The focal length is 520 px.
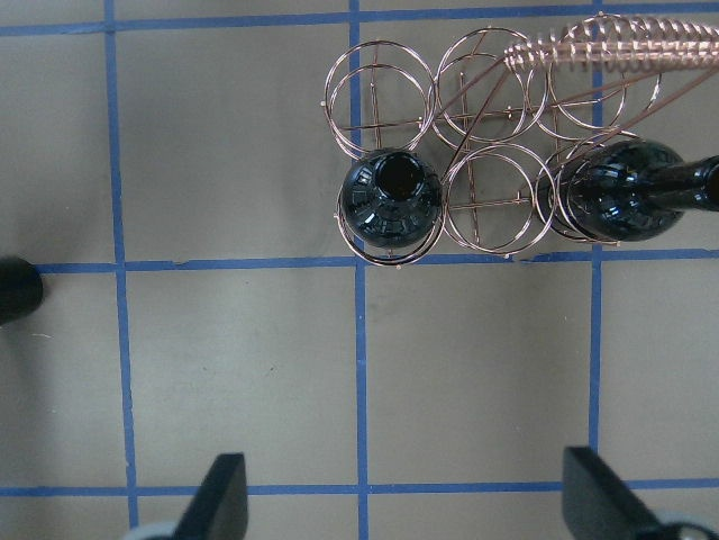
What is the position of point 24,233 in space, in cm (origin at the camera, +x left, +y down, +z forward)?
(35.2, -3.4, 53.2)

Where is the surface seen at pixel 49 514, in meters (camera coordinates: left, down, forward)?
(0.341, 0.267, 0.555)

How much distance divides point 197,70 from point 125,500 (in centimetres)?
45.4

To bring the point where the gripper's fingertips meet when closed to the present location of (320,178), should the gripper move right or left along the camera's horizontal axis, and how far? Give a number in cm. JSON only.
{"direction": "left", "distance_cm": 5.7}

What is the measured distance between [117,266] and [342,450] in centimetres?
30.1

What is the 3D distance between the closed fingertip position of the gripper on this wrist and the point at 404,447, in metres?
0.404

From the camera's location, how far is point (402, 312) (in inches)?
20.90

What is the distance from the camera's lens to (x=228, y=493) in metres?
0.127

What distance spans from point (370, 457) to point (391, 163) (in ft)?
1.228

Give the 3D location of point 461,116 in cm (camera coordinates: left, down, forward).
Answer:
(-9.3, -14.7, 50.9)

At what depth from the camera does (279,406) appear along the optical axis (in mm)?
541

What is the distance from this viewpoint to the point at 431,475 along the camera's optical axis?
543 millimetres

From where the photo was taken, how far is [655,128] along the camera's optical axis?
0.512 m

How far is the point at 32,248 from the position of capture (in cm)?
53.3

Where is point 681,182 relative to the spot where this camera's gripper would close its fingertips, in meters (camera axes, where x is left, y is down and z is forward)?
(-0.166, -0.107, 0.130)

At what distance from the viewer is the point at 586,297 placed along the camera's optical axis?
1.726 ft

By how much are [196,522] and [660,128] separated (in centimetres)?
55.2

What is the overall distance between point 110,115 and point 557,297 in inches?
19.17

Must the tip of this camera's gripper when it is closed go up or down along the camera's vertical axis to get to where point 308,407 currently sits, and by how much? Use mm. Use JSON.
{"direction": "down", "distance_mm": 87}

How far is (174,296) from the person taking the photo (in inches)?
21.02

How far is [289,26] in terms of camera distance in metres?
0.511

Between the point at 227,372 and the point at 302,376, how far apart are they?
0.257 ft
